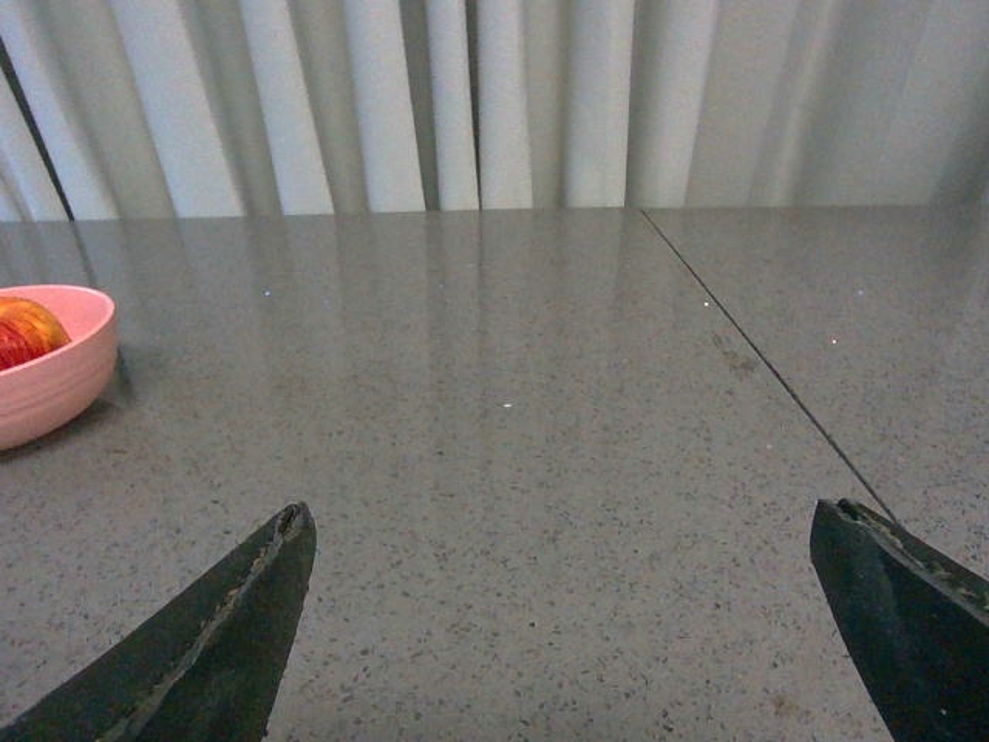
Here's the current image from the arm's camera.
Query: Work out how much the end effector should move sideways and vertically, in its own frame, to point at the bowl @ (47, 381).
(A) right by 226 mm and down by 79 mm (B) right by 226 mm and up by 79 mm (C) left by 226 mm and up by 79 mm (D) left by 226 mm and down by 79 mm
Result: (D) left by 226 mm and down by 79 mm
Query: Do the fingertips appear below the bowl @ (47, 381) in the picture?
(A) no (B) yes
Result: (B) yes
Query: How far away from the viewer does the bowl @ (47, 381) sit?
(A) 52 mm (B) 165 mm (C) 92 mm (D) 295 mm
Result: (D) 295 mm
